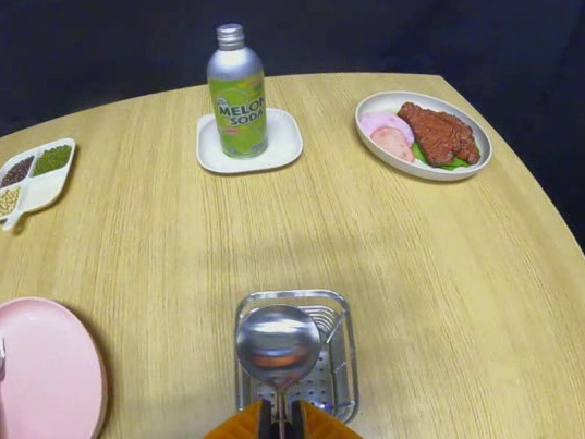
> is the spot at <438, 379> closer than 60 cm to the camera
yes
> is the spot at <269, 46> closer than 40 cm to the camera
no
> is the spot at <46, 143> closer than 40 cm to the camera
no
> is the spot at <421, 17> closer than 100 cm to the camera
yes
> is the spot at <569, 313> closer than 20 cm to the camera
no
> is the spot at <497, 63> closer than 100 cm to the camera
yes
